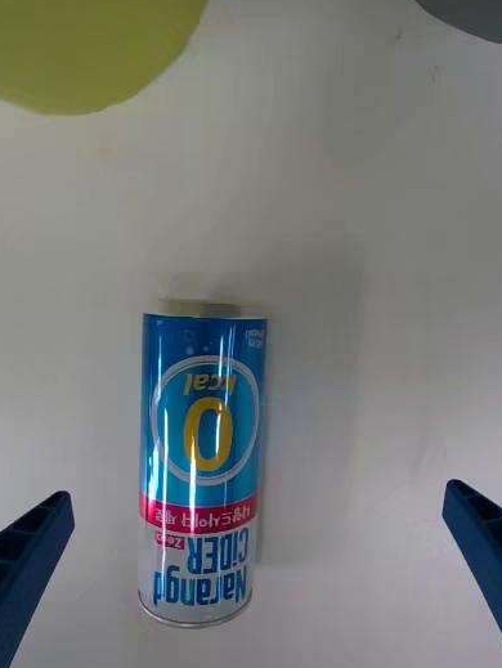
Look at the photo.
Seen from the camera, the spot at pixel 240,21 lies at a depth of 9.1 inches.
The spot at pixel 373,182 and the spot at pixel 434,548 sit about 6.4 inches from each other.
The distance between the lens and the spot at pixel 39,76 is 8.0 inches.
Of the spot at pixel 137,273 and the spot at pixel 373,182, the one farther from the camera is the spot at pixel 137,273.
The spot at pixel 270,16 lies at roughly 9.0 inches from the camera.
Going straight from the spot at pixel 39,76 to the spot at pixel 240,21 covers 3.6 inches.
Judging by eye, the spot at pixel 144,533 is 8.2 inches from the camera.
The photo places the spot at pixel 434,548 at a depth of 8.6 inches.
